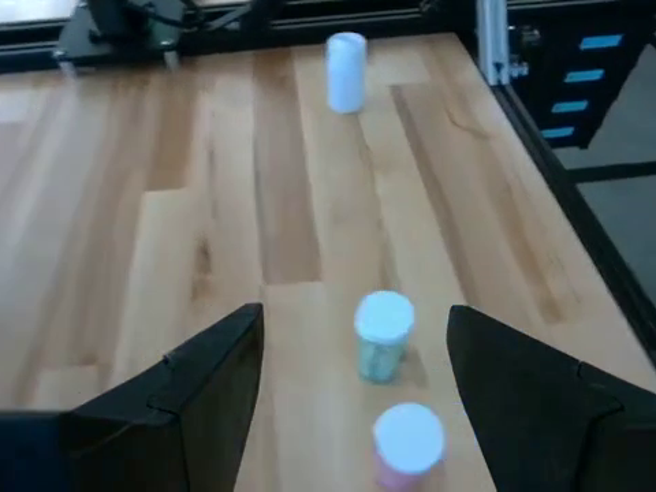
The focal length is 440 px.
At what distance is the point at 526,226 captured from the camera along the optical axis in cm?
31.9

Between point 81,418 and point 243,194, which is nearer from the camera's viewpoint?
point 81,418

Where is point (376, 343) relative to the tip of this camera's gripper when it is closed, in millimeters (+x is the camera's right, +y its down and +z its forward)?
(14, 26, 100)

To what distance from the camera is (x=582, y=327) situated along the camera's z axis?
0.269m

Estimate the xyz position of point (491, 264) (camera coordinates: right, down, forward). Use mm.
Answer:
(110, 12, 300)

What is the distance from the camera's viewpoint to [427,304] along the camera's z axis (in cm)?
28.3

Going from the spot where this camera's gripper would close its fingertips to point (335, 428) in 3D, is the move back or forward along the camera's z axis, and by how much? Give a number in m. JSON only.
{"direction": "forward", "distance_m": 0.128}

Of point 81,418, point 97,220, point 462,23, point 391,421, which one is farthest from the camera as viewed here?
point 462,23

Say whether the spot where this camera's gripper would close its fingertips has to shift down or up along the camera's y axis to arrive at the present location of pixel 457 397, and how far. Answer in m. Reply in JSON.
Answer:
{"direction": "down", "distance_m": 0.064}

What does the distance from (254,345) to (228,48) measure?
0.456 meters

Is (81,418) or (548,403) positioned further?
(548,403)

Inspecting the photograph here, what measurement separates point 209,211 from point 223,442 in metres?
0.279

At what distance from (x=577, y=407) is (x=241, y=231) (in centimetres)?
28.2

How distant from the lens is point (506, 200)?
33.5 cm

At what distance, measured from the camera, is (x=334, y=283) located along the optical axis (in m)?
0.294

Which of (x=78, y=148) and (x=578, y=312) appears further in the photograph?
(x=78, y=148)

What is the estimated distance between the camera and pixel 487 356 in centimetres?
8.6

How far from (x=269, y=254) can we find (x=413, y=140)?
16.5 centimetres

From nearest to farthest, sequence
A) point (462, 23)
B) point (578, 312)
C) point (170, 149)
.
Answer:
point (578, 312) → point (170, 149) → point (462, 23)

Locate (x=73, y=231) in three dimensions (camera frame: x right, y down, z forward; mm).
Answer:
(-191, -11, 328)

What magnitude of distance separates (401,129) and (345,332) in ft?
0.666

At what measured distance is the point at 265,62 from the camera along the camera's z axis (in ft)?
1.521

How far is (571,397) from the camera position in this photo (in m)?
0.063

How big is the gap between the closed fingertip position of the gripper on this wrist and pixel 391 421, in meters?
0.091

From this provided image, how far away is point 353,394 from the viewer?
0.248 m

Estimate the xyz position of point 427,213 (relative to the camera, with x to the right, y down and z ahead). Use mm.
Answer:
(73, -24, 329)

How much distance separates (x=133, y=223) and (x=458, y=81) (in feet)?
1.067
